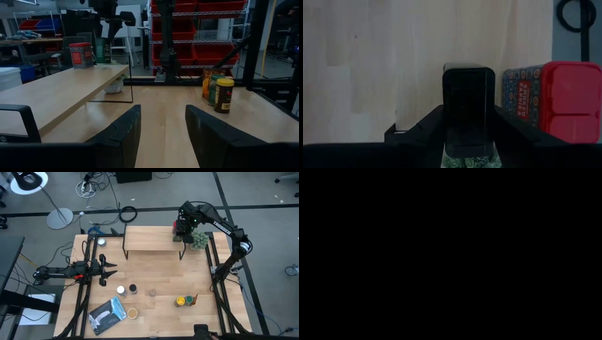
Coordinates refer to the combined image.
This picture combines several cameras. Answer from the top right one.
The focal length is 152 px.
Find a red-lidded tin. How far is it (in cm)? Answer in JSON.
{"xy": [553, 100], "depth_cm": 10.3}
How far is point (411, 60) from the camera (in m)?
0.173
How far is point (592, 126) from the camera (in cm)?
10.4
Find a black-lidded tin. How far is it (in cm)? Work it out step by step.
Position in the image: (468, 109)
Opposite edges: (443, 110), (492, 110)
Span in pixels = 492 − 443 = 49 px
Physical span ≈ 2.8 cm
Depth = focal length × physical span / span in pixels = 152 × 2.8 / 49 = 8.7 cm
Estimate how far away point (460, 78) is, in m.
0.082
